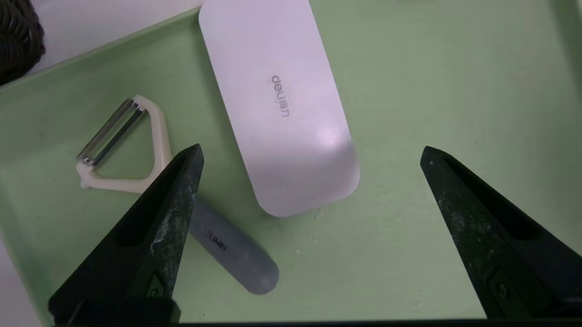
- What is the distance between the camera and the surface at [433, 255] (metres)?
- 0.195m
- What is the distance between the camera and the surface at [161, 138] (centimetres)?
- 18.5cm
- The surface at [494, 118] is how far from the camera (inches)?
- 7.6in
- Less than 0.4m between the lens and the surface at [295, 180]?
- Yes
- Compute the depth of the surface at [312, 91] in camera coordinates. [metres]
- 0.157m
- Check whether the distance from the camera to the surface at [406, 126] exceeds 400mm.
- No
